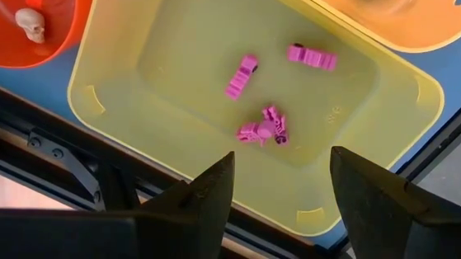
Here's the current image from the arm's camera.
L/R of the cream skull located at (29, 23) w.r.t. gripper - Left.
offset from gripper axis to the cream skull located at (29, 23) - Left: 17.4 cm, up: 5.1 cm.
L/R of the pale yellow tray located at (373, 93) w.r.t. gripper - Right.
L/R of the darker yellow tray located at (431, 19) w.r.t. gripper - Right.
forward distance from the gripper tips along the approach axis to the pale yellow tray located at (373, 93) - 9.8 cm.
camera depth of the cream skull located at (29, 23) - 19.5 cm.
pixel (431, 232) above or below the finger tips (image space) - Below.
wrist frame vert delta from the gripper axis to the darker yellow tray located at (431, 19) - Up: 5.4 cm.
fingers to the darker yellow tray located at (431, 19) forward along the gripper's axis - 6.3 cm.
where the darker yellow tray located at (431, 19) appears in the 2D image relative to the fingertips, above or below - Above.
